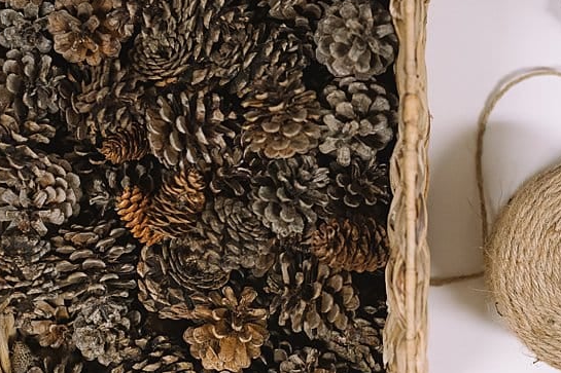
Estimate how far the gray pine cone at x=193, y=129 lies from the pile of pine cones at x=196, y=124 in the physical scene. Answer: 0.3 centimeters
2.8 centimeters: is the gray pine cone at x=193, y=129 wider than that? (yes/no) Answer: yes
Let me know the depth of the gray pine cone at x=193, y=129. Answer: 67.9 centimeters
